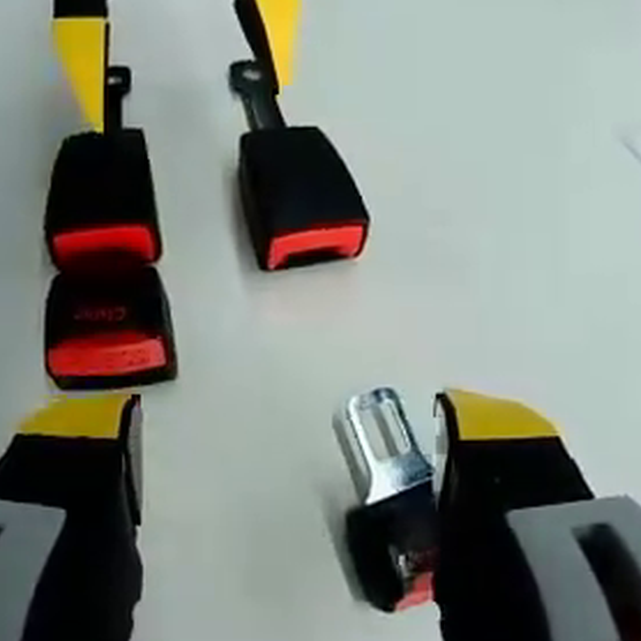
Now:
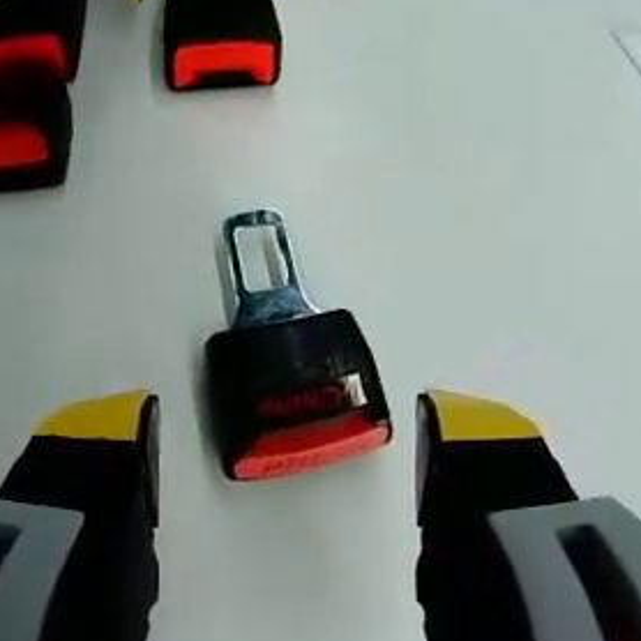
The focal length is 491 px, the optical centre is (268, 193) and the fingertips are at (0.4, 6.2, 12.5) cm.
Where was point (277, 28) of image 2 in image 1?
[360, 202]
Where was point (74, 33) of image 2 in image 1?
[154, 213]
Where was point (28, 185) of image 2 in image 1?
[140, 383]
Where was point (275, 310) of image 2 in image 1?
[400, 475]
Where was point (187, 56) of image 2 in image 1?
[281, 241]
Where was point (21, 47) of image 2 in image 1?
[108, 237]
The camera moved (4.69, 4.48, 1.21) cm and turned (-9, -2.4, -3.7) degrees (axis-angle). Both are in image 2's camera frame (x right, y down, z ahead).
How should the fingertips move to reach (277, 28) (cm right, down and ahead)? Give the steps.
Same point in image 1: (360, 202)
Lens distortion: small
Corrected for the turn = (360, 202) rotated by (9, 2.4, 3.7) degrees = (384, 131)
Parallax in x = 384 - 277 = 107 px
Pixels from centre = 384 - 268 = 116 px
Depth = (focal length * move right - pixels from centre * move ahead) / parallax = (491 * 4.69 - 116 * 1.21) / 107 = (2302.79 - 140.36) / 107 = 2162.43 / 107 = 20.2 cm
Right of the camera ≈ 0.4 cm
Down from the camera ≈ -7.1 cm
From the fingertips = (right, down, depth) - fingertips = (0.4, -7.1, 20.2) - (0.4, 6.2, 12.5) = (0.0, -13.3, 7.7) cm
Would closing now pinch that exact spot? no
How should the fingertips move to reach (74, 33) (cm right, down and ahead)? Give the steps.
Same point in image 1: (154, 213)
Lens distortion: too large to triangulate
Depth by eye ≈ 20.1 cm
Right of the camera ≈ -8.7 cm
Down from the camera ≈ -7.2 cm
From the fingertips = (right, down, depth) - fingertips = (-8.7, -7.2, 20.1) - (0.4, 6.2, 12.5) = (-9.1, -13.4, 7.6) cm
Would closing now pinch that exact spot? no
